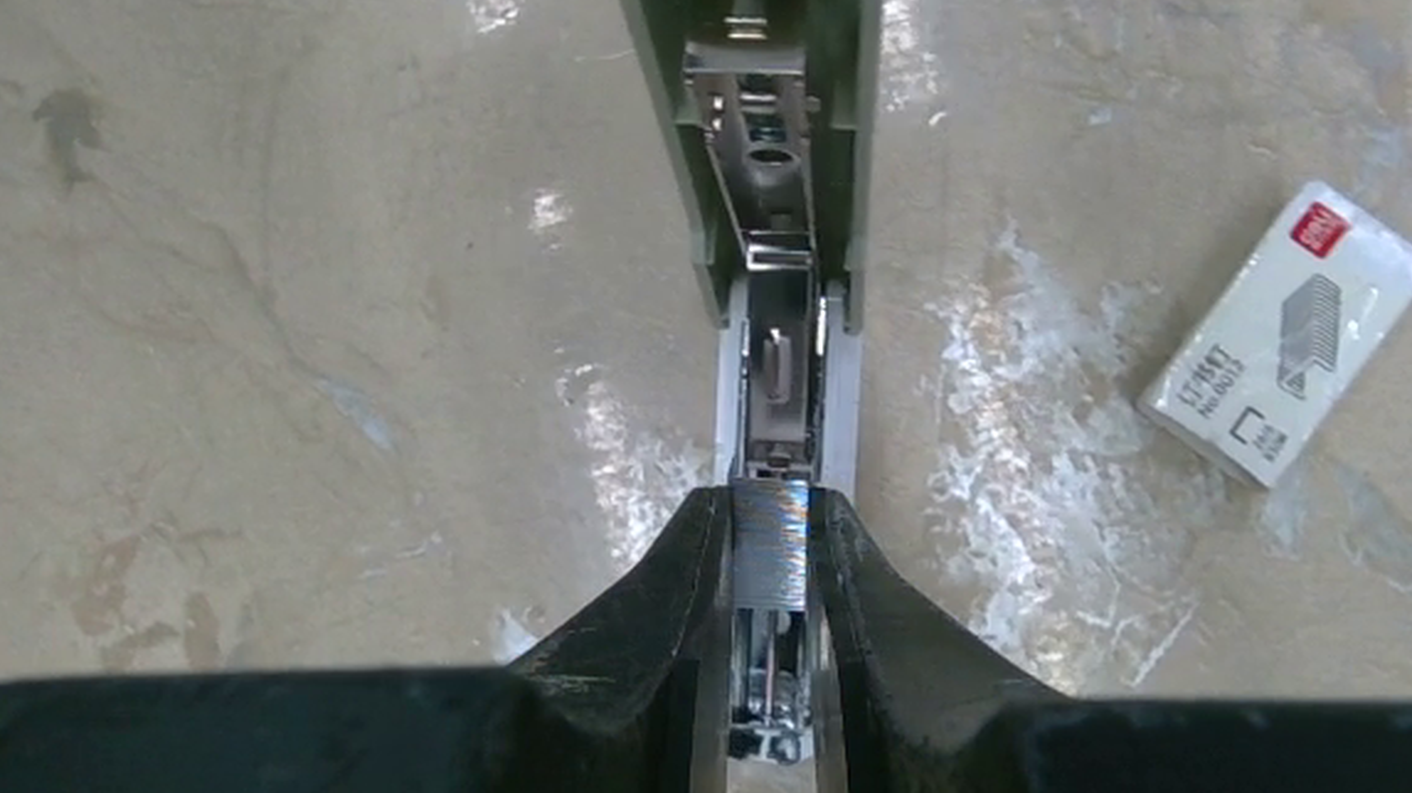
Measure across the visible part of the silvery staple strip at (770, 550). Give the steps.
Actual size ≈ 2.2 cm
Opposite edges: (770, 481), (770, 609)
Size in pixels = 609 − 481 = 128 px
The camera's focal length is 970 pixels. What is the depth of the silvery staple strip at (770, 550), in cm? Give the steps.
Distance from the camera = focal length × actual size / size in pixels = 970 × 2.2 / 128 = 16.7 cm
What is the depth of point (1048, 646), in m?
0.209
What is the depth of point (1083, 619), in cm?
20.9
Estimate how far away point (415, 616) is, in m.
0.219
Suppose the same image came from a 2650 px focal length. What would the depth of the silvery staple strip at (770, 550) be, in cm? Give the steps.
Distance from the camera = focal length × actual size / size in pixels = 2650 × 2.2 / 128 = 45.5 cm
